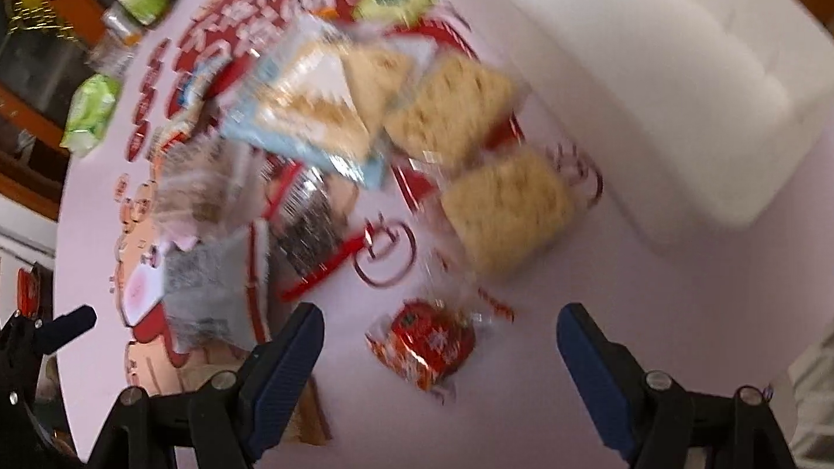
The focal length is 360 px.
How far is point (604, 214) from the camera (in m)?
0.209
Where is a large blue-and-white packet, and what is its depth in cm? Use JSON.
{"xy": [316, 112], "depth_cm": 23.4}
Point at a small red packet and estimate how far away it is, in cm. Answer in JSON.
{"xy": [428, 343], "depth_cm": 17.5}
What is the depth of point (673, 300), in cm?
18.2
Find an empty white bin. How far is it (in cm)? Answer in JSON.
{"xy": [662, 54], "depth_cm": 23.7}
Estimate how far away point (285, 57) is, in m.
0.261
